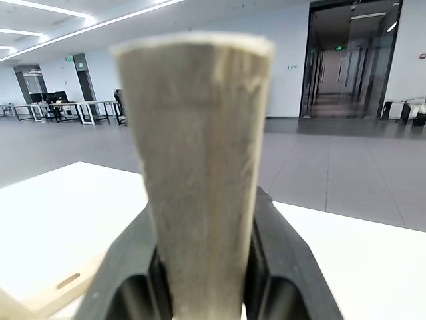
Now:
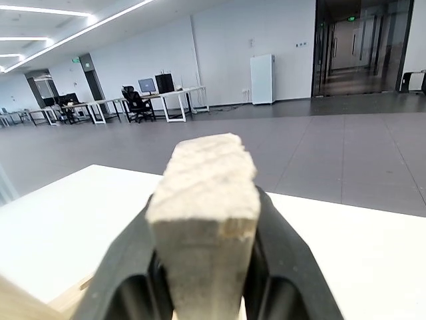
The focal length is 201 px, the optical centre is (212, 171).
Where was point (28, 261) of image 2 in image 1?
[0, 256]
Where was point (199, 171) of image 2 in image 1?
moved
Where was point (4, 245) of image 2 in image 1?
out of view
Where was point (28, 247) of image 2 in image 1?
[2, 240]
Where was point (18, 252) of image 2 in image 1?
out of view
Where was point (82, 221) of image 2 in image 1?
[64, 217]
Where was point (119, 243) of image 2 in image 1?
on the gripper
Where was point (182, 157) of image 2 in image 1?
moved
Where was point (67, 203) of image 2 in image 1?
[48, 197]
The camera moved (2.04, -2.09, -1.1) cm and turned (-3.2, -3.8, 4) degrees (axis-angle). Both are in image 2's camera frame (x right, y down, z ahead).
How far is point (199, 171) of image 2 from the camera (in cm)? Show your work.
In image 1: it moved, so can't triangulate
Estimated depth ≈ 6.7 cm
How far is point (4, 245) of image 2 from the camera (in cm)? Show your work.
In image 1: out of view, so can't triangulate
Estimated depth ≈ 43.1 cm
